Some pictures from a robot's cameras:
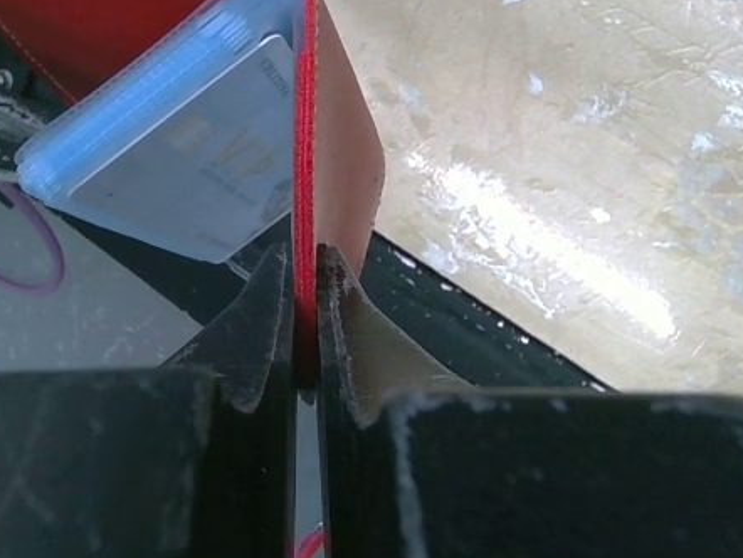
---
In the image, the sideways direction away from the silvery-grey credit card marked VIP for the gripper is right.
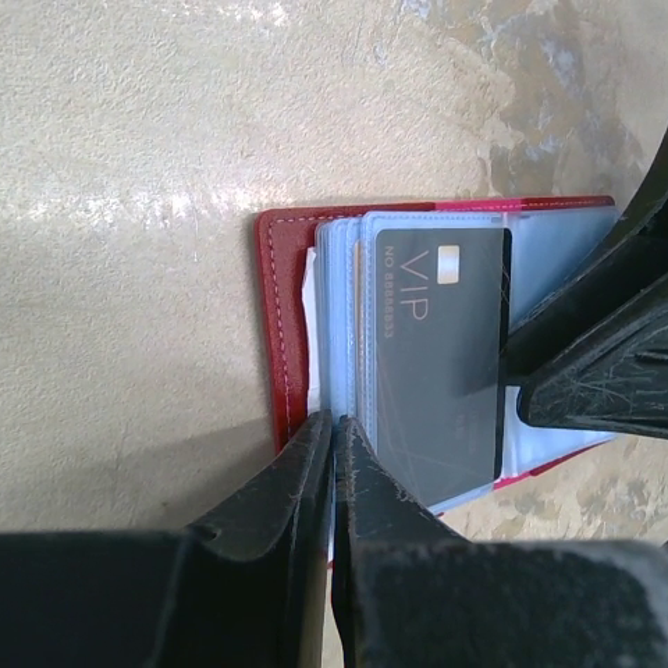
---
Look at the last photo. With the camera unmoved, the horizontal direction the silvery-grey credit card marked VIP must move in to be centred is left.
